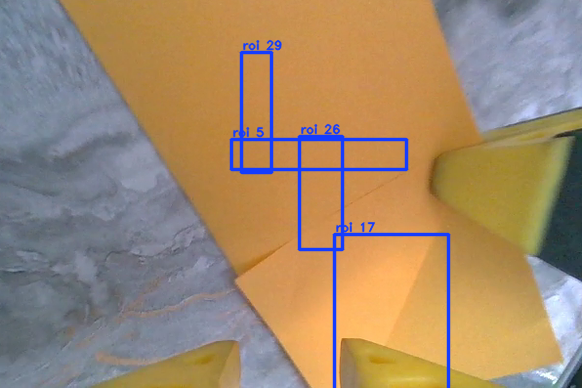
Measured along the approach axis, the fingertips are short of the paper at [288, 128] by 0.060 metres.
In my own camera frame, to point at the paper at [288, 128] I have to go up.
